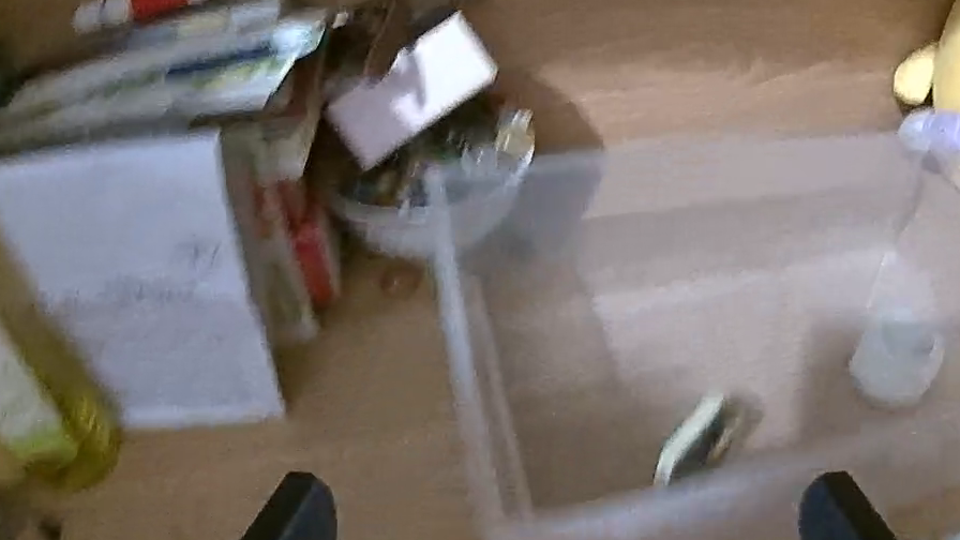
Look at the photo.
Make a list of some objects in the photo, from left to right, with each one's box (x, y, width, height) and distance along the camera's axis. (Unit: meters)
1. red object: [290, 200, 51, 111]; 0.272 m
2. white bowl: [328, 165, 198, 97]; 0.289 m
3. small white cup: [849, 316, 97, 92]; 0.253 m

